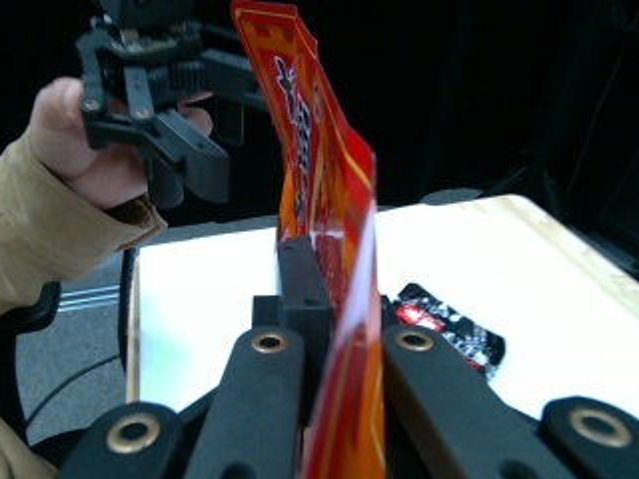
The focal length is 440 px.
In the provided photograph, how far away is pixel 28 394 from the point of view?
1084 millimetres

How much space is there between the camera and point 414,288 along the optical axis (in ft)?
1.531

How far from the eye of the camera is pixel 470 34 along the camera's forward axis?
1.305 metres

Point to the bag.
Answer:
(324,190)

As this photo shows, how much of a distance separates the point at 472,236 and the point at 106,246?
448mm

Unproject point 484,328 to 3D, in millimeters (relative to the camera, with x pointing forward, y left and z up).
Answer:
(435, -157, -86)

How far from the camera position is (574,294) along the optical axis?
51.1cm

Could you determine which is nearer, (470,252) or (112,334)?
(470,252)

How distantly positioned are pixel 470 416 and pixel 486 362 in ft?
1.295

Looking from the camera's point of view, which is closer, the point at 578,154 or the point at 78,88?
the point at 78,88

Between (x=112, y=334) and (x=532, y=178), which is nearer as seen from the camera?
(x=112, y=334)

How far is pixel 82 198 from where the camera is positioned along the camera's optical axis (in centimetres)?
28.5

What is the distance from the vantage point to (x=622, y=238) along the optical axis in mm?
1568

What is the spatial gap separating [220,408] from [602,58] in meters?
1.558

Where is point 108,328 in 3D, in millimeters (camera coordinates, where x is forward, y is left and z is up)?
(1275, 648, -273)

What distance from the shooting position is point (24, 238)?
11.67 inches

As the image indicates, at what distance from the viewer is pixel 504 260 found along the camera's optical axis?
1.812 ft

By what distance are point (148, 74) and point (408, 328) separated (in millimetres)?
191
